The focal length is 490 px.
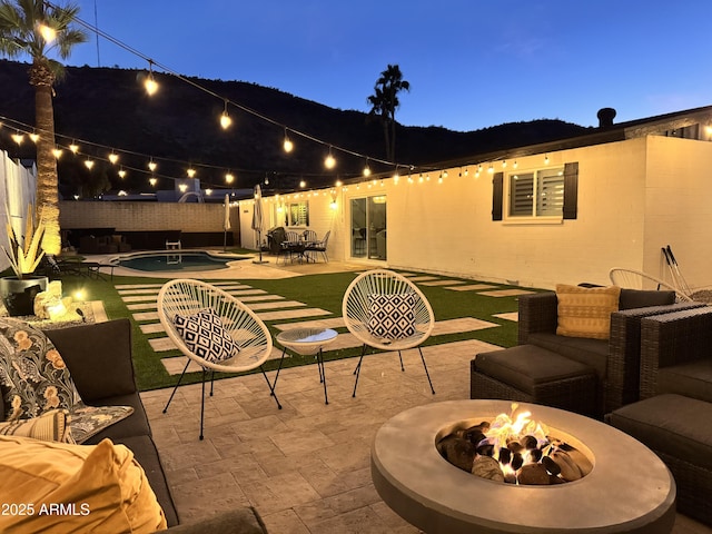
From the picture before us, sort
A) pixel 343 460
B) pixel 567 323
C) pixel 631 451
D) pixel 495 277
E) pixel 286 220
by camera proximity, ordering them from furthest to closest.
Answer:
1. pixel 286 220
2. pixel 495 277
3. pixel 567 323
4. pixel 343 460
5. pixel 631 451

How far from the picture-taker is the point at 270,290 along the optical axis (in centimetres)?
862

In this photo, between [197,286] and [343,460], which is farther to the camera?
[197,286]

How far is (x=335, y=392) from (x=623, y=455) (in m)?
2.10

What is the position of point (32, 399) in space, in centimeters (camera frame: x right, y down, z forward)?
(-124, 51, 187)

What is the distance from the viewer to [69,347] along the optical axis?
7.36 feet

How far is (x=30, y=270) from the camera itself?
19.6ft

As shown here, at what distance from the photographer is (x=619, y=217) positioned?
717cm

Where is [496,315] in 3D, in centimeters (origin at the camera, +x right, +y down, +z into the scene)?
(179, 62, 621)

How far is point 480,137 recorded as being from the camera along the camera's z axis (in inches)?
2245

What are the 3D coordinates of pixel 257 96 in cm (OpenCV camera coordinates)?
(-1282, -2224, 6353)

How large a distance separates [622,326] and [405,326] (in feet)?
5.22

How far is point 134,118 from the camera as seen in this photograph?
50.6 metres

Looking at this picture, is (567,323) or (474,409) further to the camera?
(567,323)

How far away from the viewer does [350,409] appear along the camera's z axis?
3.14 meters

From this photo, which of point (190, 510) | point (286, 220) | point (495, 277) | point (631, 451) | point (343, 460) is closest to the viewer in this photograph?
point (631, 451)

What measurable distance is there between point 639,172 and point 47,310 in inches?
294

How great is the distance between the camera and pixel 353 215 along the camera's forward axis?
1409 cm

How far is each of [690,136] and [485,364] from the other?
20.9 feet

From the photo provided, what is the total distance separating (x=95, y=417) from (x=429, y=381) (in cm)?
220

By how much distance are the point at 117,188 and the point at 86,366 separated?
110ft

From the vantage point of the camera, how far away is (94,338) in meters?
2.32

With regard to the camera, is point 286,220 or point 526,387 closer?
point 526,387
